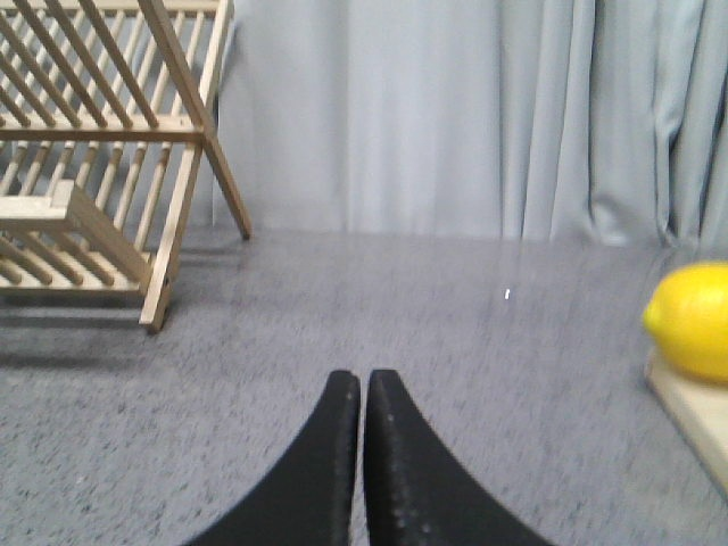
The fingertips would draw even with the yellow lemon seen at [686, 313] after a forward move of 7 in.
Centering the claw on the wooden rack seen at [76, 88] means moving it 9 in to the left and 1 in up.
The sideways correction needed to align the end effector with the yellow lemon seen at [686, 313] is 7 in to the right.
